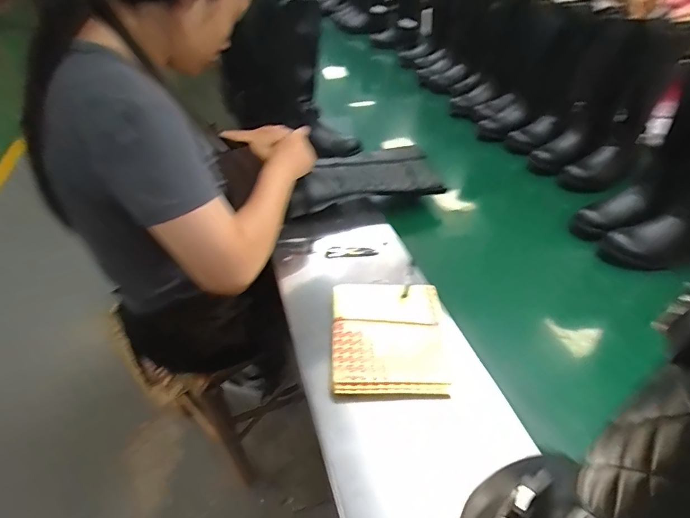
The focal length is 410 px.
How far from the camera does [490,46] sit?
1409 mm

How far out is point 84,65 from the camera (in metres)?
0.485

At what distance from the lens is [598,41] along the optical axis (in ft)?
3.478

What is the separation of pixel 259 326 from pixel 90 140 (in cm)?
42.8

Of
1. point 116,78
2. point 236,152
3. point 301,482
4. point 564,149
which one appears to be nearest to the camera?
point 116,78

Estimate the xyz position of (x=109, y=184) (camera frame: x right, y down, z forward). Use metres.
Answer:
(-0.348, -0.110, 0.608)

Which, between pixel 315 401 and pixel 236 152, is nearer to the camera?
pixel 315 401

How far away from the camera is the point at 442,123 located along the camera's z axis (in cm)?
136.2

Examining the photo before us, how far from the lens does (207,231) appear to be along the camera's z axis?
54.3 cm

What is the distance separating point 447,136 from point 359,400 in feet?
3.316

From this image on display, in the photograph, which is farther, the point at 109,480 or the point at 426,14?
the point at 426,14

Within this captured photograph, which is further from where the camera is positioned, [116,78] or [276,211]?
[276,211]

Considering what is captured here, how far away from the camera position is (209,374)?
85.5 cm

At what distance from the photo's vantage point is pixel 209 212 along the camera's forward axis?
549 mm

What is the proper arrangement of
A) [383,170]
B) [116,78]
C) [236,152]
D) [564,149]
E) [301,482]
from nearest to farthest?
[116,78] → [236,152] → [383,170] → [564,149] → [301,482]

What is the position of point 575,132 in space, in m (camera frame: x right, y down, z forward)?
(0.592, -0.324, 1.056)

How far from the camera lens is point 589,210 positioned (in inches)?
33.51

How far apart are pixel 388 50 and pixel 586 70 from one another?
1581mm

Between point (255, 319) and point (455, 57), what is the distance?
1.357 m

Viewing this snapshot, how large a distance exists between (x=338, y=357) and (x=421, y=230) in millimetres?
500

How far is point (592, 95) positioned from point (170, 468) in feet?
5.153

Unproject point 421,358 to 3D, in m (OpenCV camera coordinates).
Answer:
(0.104, 0.135, 0.555)

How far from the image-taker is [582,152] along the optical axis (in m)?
1.002
